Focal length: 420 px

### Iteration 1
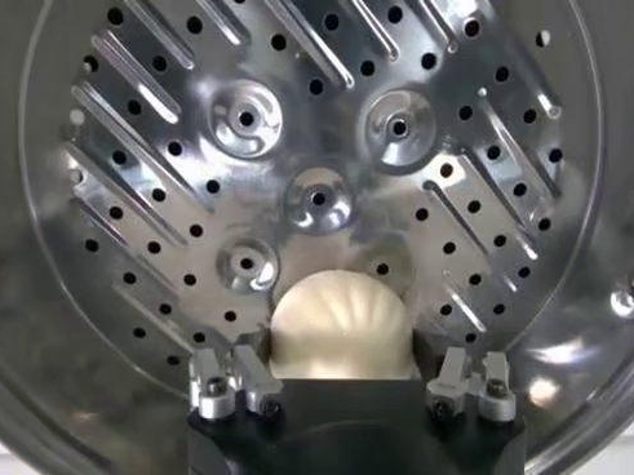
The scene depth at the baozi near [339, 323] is 21.9 cm.
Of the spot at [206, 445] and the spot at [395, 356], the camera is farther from the spot at [395, 356].
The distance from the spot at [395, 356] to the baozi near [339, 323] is 3.3 cm.
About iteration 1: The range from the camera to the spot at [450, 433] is 13.8 cm.

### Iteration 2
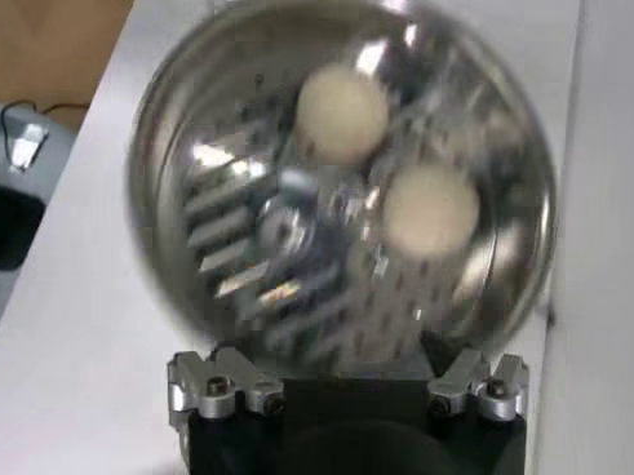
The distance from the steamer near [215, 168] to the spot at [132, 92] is 23.6 cm.
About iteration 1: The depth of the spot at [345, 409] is 14.9 cm.
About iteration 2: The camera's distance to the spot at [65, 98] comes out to 120.0 cm.
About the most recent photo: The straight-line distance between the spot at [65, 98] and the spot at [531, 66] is 119.4 cm.
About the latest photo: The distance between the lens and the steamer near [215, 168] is 34.4 cm.
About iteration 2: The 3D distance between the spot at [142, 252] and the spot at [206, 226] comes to 8.4 cm.
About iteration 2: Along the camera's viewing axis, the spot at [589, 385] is 44.1 cm out.
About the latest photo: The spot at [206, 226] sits 33.3 cm from the camera.
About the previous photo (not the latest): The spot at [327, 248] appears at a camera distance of 22.0 cm.
